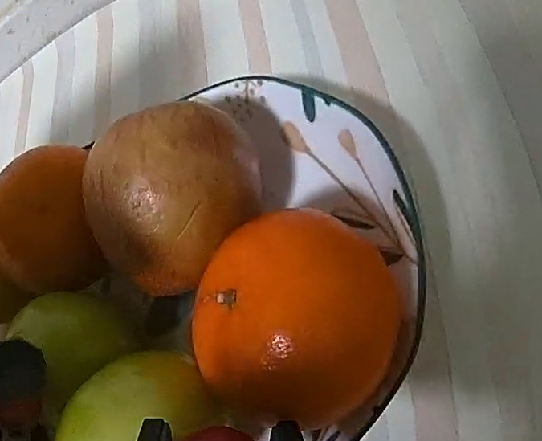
- distance between the big orange at (293, 316) and the green fruit at (125, 414) (cm): 5.6
- range the point at (50, 277) to the point at (482, 11) (cm): 21.1
- how much farther the point at (160, 122) is than the big orange at (293, 316) (cm): 3.2
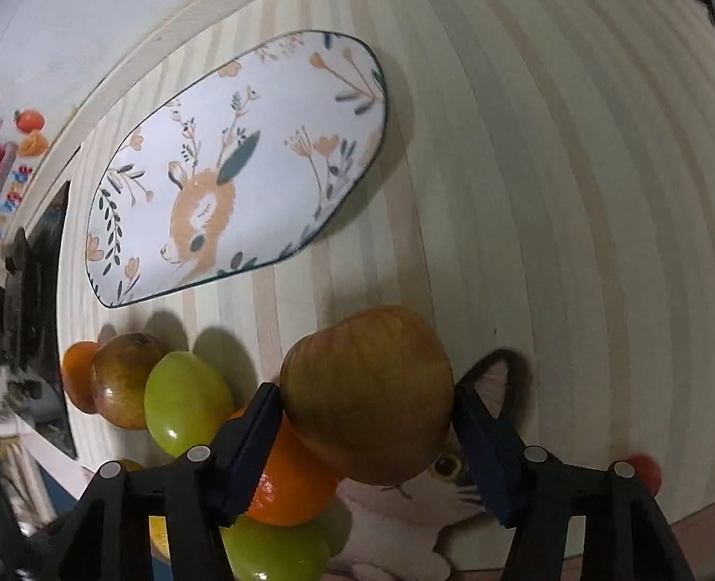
- distance between the reddish-brown apple at (368, 395) and the point at (485, 519) (cm): 10.8
- range the oval plate at (242, 168) to the point at (216, 335) (cm): 10.3
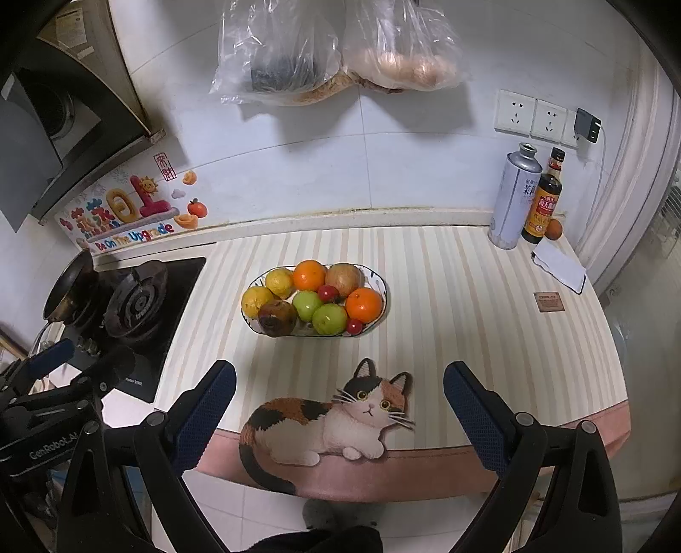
- distance between the point at (241, 341) and the sauce bottle at (544, 199) (cm): 70.6
- range the oval bowl at (381, 288) to the dark bruised fruit at (277, 317) (cm): 19.3
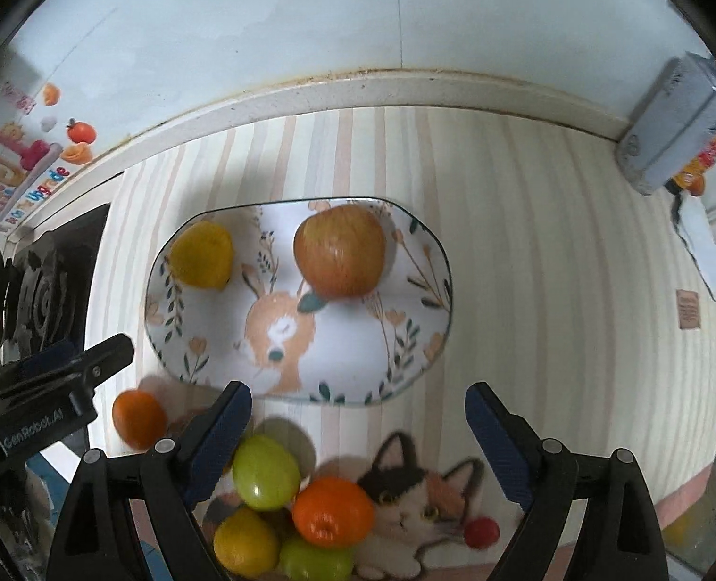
- distance between the red-yellow apple at (340, 258) and the cat-print cloth at (420, 499) (cm): 20.3
- range the patterned oval plate at (406, 353) to the yellow citrus at (239, 541) (cm): 21.1
